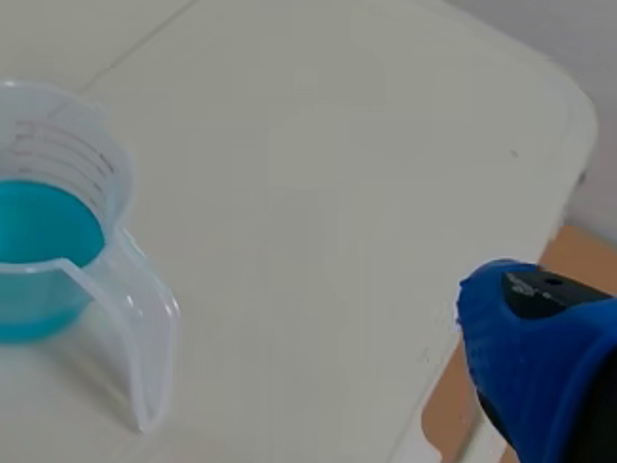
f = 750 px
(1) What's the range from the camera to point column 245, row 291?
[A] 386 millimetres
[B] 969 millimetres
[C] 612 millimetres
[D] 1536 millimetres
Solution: [A]
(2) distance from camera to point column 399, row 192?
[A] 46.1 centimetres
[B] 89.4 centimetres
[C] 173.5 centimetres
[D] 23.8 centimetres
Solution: [A]
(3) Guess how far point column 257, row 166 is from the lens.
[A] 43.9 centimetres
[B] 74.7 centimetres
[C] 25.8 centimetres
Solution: [A]
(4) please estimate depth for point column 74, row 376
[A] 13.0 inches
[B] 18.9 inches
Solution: [A]
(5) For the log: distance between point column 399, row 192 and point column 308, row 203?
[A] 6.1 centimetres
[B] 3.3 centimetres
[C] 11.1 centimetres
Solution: [A]
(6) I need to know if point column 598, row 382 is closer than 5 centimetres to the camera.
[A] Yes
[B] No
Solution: [B]
